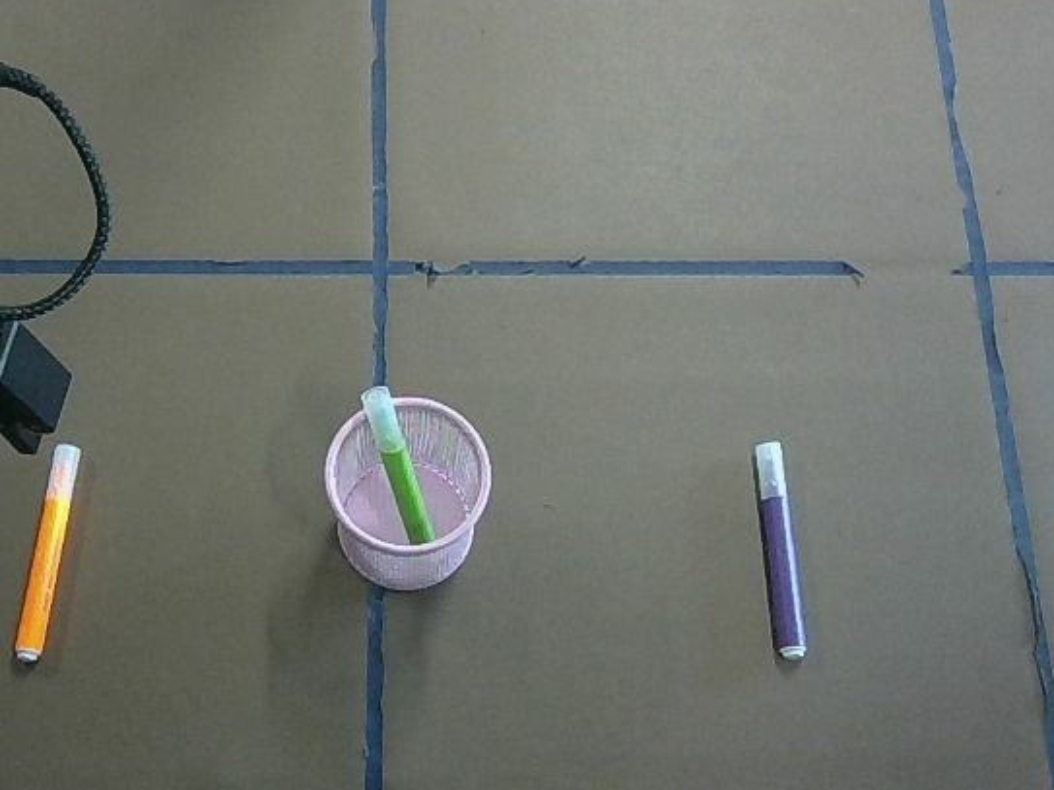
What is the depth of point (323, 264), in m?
0.898
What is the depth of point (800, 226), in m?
0.910
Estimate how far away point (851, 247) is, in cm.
90.5
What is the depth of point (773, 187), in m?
0.927
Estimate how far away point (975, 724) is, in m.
0.794
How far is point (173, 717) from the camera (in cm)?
79.3
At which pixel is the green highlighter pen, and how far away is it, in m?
(379, 408), 0.752 m
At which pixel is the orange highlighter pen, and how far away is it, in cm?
(63, 472), 84.1 cm
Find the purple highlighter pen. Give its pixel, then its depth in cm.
(783, 563), 81.8 cm
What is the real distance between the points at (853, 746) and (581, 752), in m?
0.159
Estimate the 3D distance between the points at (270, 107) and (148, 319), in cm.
17.7
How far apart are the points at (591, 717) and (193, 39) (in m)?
0.542
